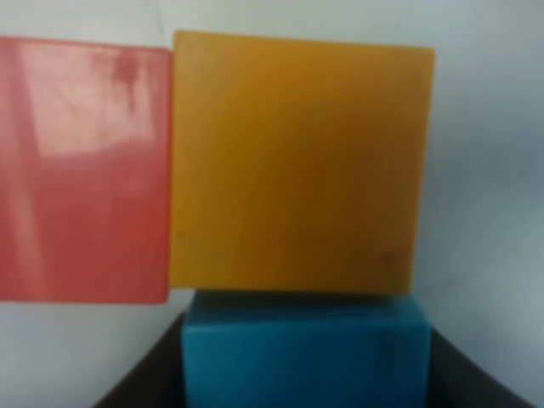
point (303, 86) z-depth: 8 cm
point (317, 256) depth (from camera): 8 cm
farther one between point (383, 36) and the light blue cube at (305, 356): Point (383, 36)
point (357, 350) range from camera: 9 cm
